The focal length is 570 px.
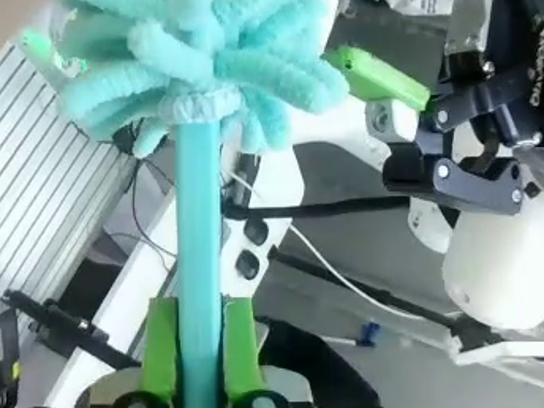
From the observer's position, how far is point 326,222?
2954mm

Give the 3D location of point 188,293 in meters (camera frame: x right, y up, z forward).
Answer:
(-0.018, -0.020, 0.126)

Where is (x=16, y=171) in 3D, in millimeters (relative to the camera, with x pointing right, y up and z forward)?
(-387, 49, 813)

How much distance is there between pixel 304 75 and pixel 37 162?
2.696 ft

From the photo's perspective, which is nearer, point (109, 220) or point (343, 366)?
point (109, 220)

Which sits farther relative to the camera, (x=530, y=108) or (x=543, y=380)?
(x=543, y=380)

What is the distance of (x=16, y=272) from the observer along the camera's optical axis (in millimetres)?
874

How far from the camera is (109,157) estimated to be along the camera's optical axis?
99.7 centimetres

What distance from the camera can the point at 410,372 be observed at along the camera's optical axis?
8.308 ft

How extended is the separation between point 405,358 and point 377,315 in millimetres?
251

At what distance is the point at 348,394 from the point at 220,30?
190.4 cm

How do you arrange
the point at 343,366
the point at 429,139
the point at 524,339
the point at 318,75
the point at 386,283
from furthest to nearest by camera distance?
the point at 386,283, the point at 343,366, the point at 524,339, the point at 429,139, the point at 318,75

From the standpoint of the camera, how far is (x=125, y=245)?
1021mm

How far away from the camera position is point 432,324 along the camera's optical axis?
8.529ft

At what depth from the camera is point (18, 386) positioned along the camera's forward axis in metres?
0.913

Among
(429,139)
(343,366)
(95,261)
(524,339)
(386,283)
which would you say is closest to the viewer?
(429,139)

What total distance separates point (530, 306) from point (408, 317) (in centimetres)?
235.4

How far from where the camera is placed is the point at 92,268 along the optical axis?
1.008 m

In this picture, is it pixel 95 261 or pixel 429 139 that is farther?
pixel 95 261

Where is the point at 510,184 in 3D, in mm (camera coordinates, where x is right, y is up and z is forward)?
(109, 8, 247)

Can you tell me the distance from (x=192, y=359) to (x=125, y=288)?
91.4 cm

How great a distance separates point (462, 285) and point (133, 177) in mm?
792

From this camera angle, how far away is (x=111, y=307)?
98.1 cm
